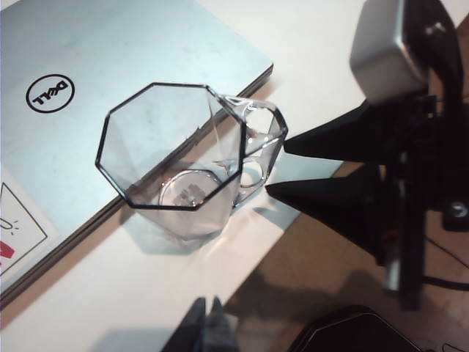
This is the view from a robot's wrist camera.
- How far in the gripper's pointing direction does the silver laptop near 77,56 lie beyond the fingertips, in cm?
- 24.9 centimetres
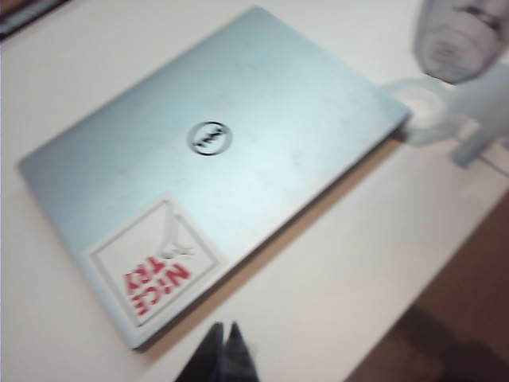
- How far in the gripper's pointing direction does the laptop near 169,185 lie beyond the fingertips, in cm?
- 22.8 centimetres
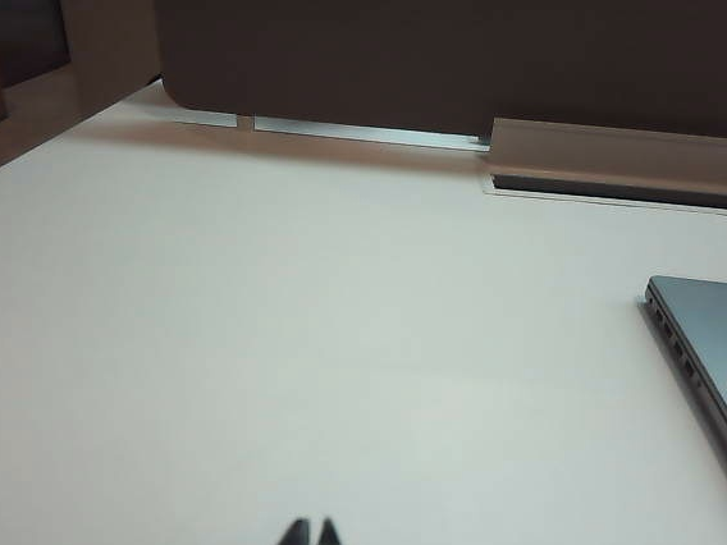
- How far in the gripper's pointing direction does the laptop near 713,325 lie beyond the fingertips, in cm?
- 27.5 centimetres
